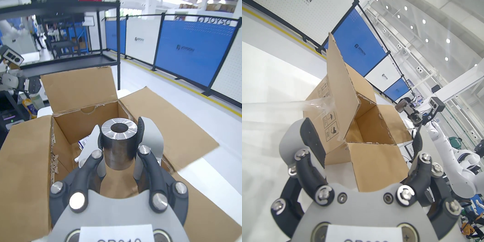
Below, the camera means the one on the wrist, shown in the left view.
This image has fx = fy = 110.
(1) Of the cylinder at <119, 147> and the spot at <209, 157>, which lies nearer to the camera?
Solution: the cylinder at <119, 147>
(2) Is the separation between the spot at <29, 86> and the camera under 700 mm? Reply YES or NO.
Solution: YES
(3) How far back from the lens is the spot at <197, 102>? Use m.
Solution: 1.759 m
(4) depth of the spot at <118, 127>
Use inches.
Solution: 4.7 in
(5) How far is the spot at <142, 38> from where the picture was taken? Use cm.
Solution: 274.7 cm
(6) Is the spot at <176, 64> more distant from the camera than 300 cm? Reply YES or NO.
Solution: NO
